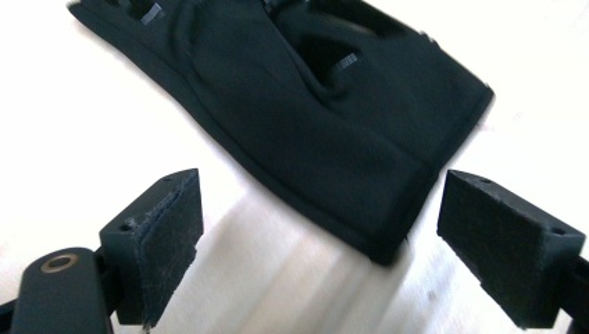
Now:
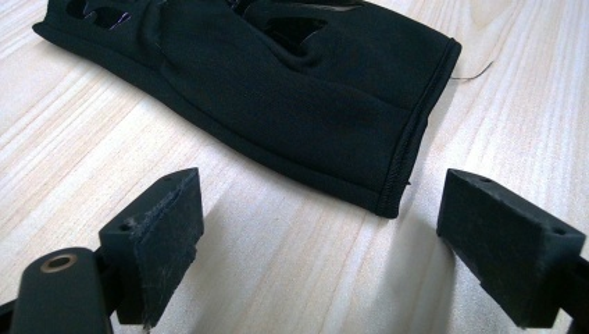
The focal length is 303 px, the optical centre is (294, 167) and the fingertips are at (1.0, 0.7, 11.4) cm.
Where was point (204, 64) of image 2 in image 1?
[231, 83]
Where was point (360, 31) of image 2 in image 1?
[393, 67]
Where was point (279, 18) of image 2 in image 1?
[313, 38]
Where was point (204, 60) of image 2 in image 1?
[232, 79]
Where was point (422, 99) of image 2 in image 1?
[439, 152]
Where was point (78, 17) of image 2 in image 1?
[113, 4]
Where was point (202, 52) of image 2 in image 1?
[230, 67]
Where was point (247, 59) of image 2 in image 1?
[273, 82]
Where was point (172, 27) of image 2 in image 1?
[205, 35]
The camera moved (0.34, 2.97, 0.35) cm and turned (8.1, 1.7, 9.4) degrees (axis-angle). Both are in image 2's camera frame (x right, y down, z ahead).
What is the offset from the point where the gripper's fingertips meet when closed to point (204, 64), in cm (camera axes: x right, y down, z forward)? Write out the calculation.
Match in image 1: (231, 83)
Lens distortion: small
Corrected for the turn = (231, 83) rotated by (-8.1, -1.7, -9.4) degrees = (214, 139)
Parallax in y = 139 - 64 = 75 px
Pixels from centre = 139 - 167 = -28 px
Depth = (focal length × move down - pixels from centre × move ahead) / parallax = (303 × 2.97 - (-28) × 0.35) / 75 = (899.91 - (-9.8)) / 75 = 909.71 / 75 = 12.1 cm
Right of the camera = (x - centre x) × depth / focal length = (204 - 294) × 12.1 / 303 = -3.6 cm
Down from the camera = (y - centre y) × depth / focal length = (64 - 167) × 12.1 / 303 = -4.1 cm
Offset = (right, down, depth) - fingertips = (-3.6, -4.1, 12.1) - (1.0, 0.7, 11.4) = (-4.6, -4.8, 0.7) cm
Between the fingers? no
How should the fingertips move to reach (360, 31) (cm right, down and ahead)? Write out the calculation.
Match in image 1: (393, 67)
Lens distortion: small
Corrected for the turn = (393, 67) rotated by (-8.1, -1.7, -9.4) degrees = (366, 100)
Parallax in y = 100 - 31 = 69 px
Pixels from centre = 100 - 167 = -67 px
Depth = (focal length × move down - pixels from centre × move ahead) / parallax = (303 × 2.97 - (-67) × 0.35) / 69 = (899.91 - (-23.45)) / 69 = 923.36 / 69 = 13.4 cm
Right of the camera = (x - centre x) × depth / focal length = (360 - 294) × 13.4 / 303 = 2.9 cm
Down from the camera = (y - centre y) × depth / focal length = (31 - 167) × 13.4 / 303 = -6.0 cm
Offset = (right, down, depth) - fingertips = (2.9, -6.0, 13.4) - (1.0, 0.7, 11.4) = (1.9, -6.7, 2.0) cm
Between the fingers? no
